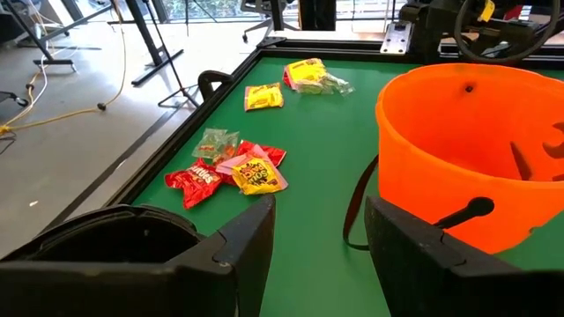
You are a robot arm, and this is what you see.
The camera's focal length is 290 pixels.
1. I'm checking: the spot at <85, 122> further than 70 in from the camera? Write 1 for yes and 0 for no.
1
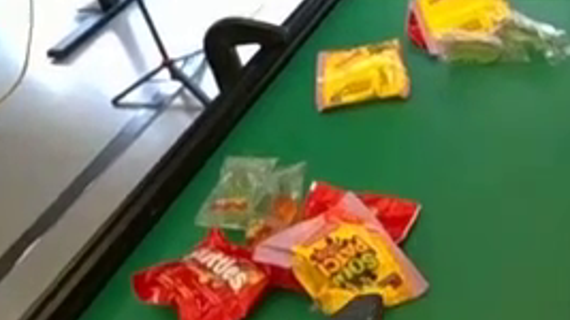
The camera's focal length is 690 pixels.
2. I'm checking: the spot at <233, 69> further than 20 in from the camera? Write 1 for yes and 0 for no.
1
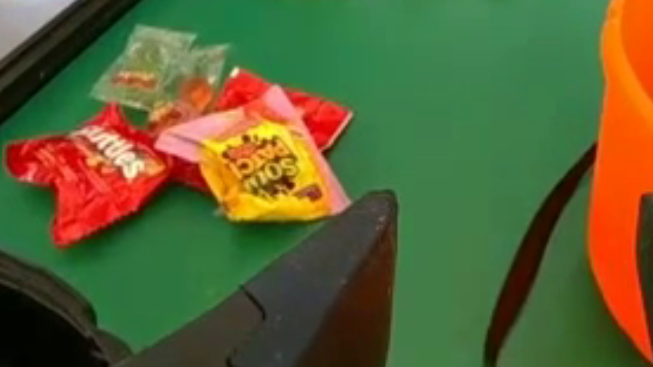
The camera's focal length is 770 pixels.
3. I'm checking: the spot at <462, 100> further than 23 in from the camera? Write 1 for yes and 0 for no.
0
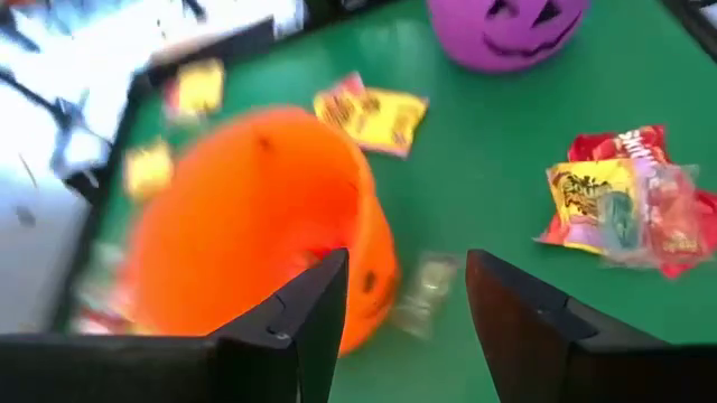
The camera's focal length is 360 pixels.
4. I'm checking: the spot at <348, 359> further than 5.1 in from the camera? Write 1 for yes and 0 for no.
1
